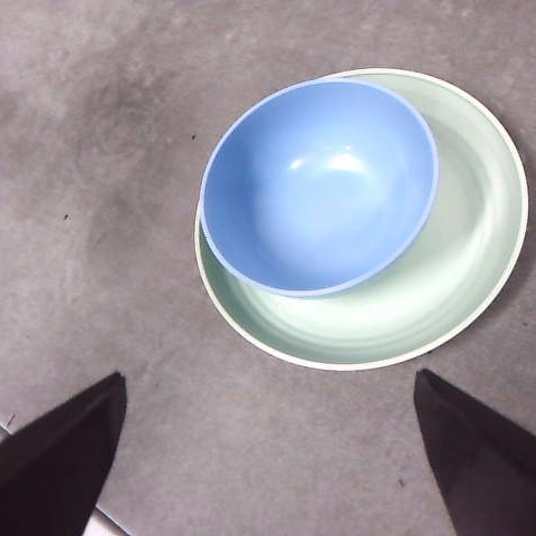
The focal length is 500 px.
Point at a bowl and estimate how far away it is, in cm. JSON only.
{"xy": [317, 185], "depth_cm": 34.5}
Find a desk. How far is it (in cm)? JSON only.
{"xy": [39, 168], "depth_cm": 43.2}
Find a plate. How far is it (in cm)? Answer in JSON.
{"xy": [462, 257], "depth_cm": 29.4}
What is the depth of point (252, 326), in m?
0.31
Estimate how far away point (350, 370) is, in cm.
27.5
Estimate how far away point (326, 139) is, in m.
0.34
